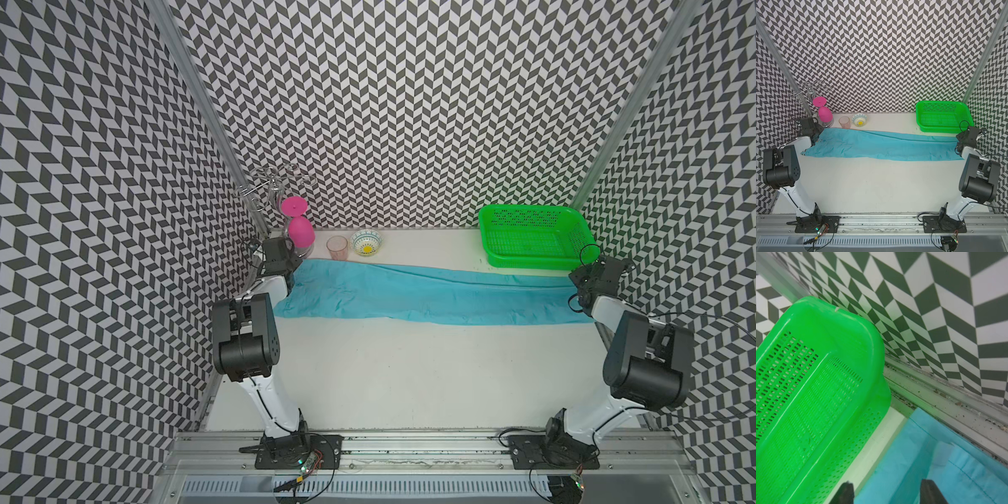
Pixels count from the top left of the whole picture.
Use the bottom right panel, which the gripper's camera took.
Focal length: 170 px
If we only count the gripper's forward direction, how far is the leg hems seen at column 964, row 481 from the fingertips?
44 mm
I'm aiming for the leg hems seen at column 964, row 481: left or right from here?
right
